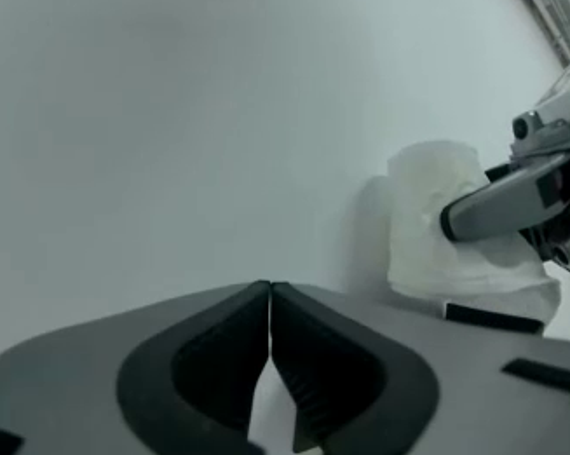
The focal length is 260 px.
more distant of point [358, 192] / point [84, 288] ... point [358, 192]
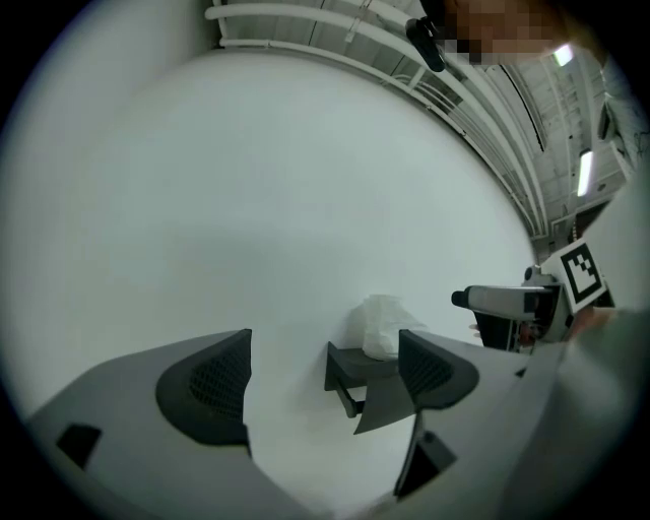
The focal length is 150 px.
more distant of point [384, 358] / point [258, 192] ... point [258, 192]
